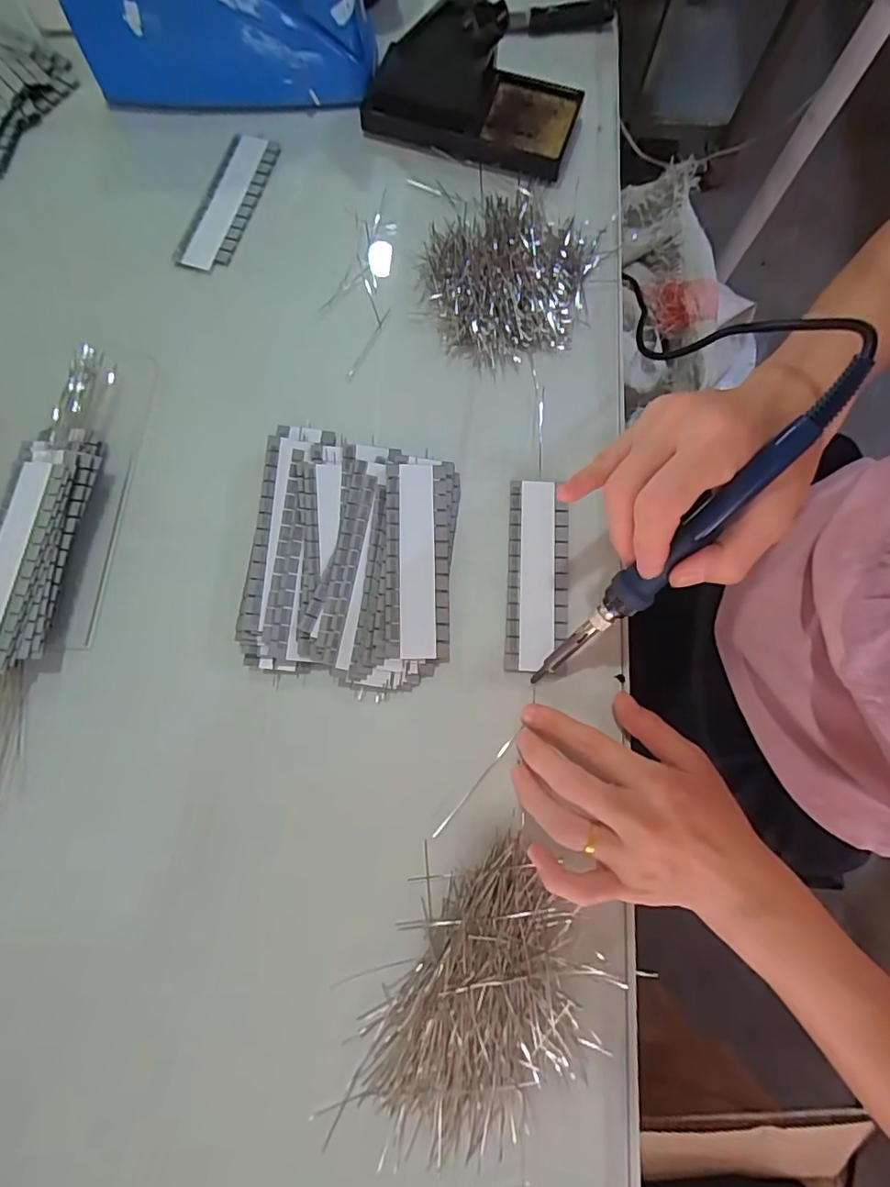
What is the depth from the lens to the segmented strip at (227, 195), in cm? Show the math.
Edge pixels: (262, 137), (195, 270)
True size across the view ≈ 11.2 cm
Size in the image = √((262 − 195)² + (270 − 137)²) = 149 px
Focal length ≈ 550 px
Depth = focal length × true size ÷ size in the image = 550 × 11.2 ÷ 149 = 41.3 cm
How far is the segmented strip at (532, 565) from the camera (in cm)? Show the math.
Edge pixels: (539, 481), (533, 672)
True size across the view ≈ 12.3 cm
Size in the image = √((539 − 533)² + (672 − 481)²) = 191 px
Depth = focal length × true size ÷ size in the image = 550 × 12.3 ÷ 191 = 35.4 cm
